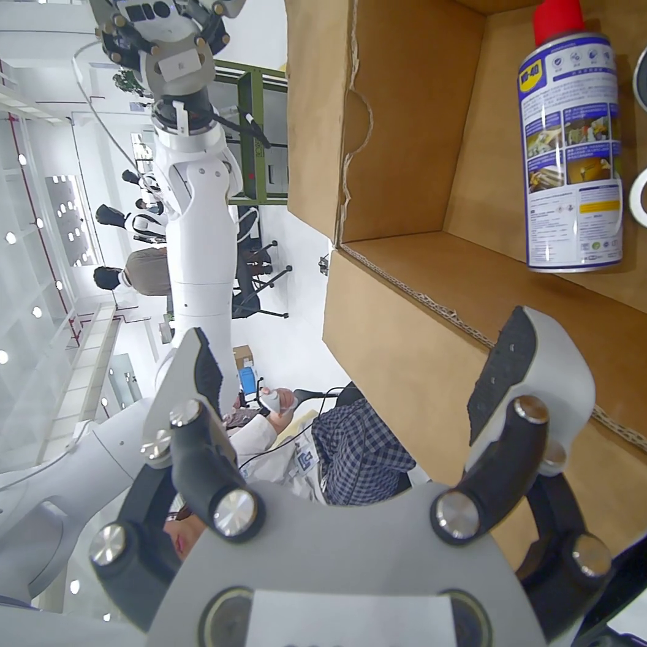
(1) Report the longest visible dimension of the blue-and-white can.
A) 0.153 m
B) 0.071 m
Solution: A
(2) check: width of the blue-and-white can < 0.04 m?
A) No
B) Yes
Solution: A
